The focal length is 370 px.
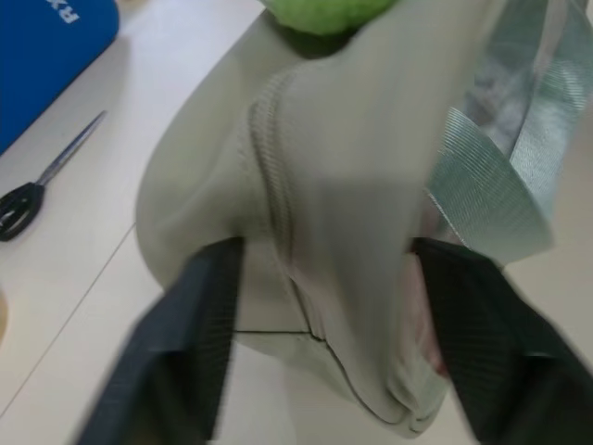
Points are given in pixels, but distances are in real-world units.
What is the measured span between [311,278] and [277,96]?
48 millimetres

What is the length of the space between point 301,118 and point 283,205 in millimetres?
22

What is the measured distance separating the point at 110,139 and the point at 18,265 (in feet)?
0.474

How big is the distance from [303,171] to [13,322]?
31.0cm

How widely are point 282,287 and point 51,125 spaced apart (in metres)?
0.436

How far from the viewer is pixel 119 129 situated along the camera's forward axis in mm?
375

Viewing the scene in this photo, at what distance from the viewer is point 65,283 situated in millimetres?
288

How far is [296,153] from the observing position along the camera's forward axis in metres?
0.088

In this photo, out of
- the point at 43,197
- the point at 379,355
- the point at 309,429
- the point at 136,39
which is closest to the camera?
the point at 379,355

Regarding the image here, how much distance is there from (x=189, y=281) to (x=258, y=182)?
2.9 centimetres

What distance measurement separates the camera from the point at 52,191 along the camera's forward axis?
0.355 m

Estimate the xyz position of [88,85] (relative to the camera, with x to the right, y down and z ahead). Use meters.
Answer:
(-0.254, -0.169, 0.443)

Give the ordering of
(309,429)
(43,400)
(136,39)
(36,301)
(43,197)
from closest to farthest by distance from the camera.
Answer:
1. (309,429)
2. (43,400)
3. (36,301)
4. (43,197)
5. (136,39)

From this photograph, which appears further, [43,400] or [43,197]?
[43,197]

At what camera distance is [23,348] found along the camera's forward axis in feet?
0.876

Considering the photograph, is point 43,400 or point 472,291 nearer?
point 472,291

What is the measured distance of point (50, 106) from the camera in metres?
0.445

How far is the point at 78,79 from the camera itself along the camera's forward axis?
459 millimetres

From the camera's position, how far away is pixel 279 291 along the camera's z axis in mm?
115

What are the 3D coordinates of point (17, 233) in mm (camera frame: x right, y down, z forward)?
(-258, 8, 334)

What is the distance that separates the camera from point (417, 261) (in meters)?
0.102

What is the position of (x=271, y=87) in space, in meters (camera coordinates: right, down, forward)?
(-0.007, -0.035, 0.095)

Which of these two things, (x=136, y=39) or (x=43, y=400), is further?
(x=136, y=39)
